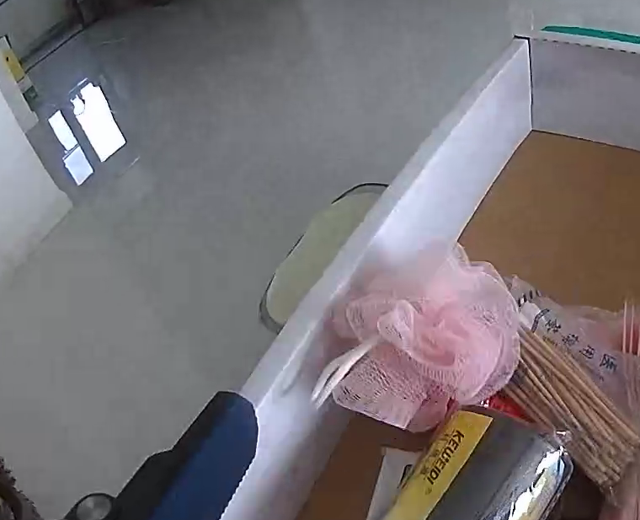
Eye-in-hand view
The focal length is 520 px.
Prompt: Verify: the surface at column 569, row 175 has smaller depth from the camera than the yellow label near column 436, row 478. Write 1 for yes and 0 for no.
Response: 0

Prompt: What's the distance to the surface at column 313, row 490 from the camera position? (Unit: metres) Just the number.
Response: 0.270

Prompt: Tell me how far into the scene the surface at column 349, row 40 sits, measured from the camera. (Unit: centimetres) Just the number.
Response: 208.7

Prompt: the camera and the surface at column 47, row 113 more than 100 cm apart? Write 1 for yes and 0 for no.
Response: 1

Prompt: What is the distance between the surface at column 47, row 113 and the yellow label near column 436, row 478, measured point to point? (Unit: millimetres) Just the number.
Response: 3307

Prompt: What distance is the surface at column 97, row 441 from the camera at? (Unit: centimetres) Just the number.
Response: 115.2

